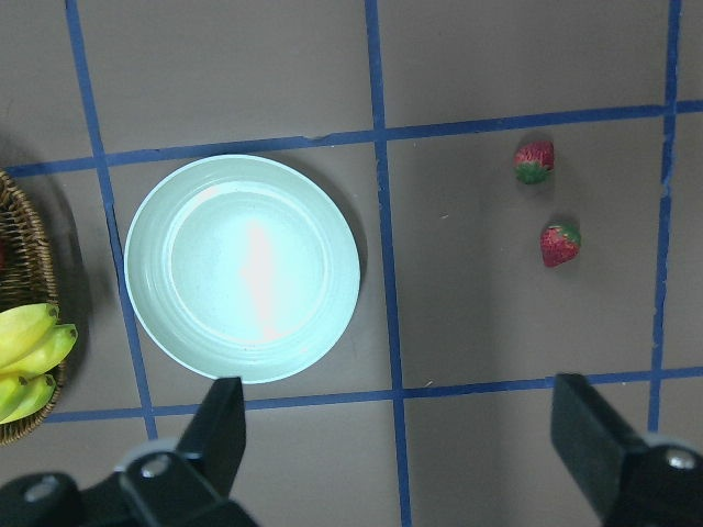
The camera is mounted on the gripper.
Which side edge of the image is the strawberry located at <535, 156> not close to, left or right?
left
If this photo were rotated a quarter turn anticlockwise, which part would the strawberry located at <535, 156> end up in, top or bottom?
top
